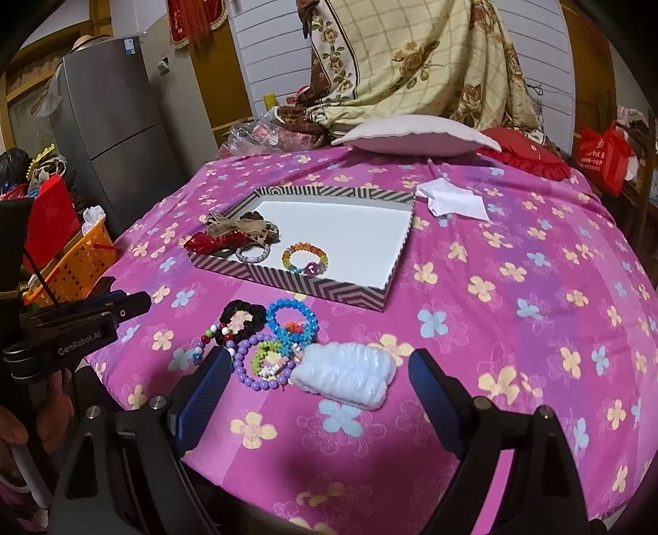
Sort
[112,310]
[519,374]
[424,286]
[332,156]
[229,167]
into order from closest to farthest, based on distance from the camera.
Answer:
[112,310] < [519,374] < [424,286] < [332,156] < [229,167]

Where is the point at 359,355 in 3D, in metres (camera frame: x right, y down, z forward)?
(0.034, 0.060, 0.196)

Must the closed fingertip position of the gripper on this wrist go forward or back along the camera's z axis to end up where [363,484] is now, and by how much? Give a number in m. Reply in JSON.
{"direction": "forward", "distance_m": 0.019}

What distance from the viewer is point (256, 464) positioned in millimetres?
172

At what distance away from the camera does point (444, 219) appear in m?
0.376

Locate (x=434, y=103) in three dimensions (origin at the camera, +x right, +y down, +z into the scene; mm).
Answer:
(427, -653, 676)

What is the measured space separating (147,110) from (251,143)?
0.846m

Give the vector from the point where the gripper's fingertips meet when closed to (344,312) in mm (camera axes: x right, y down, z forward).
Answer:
(29, -2, 151)

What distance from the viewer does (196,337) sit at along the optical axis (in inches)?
11.42

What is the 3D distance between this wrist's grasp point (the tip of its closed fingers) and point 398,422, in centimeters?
11.9

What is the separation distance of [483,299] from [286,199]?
0.411m

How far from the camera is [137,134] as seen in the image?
96.3 centimetres

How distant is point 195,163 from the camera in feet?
5.159

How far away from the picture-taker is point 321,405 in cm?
20.8

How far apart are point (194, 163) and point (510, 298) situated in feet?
6.508

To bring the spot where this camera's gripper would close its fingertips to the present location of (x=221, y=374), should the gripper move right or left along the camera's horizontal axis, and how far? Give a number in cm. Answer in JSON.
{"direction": "left", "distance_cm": 4.2}

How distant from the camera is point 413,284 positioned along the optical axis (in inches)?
11.19

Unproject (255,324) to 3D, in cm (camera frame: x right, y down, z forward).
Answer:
(-7.0, 4.9, 27.7)

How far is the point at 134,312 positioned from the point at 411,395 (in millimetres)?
247

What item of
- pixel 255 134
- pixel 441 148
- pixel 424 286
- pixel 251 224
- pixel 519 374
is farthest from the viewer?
pixel 255 134

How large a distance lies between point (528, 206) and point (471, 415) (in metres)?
0.539

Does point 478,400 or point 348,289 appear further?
point 348,289

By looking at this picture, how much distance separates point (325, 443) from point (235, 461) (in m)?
0.084

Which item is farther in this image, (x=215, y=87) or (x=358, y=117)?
(x=215, y=87)

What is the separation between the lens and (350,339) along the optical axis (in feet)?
0.831

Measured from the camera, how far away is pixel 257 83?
1.037m

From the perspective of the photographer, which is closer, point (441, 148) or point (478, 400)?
point (478, 400)
